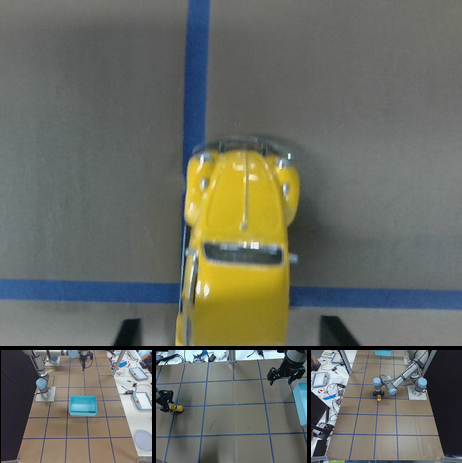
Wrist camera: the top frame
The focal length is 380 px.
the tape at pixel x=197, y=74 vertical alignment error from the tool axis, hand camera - 11.2 cm up
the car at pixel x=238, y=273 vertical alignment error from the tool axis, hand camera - 3.2 cm up
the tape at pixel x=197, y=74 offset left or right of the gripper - 1.3 cm to the left
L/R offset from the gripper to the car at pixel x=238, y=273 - 0.2 cm to the right
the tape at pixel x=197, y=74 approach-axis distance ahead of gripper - 2.7 cm
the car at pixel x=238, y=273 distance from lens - 14.0 cm
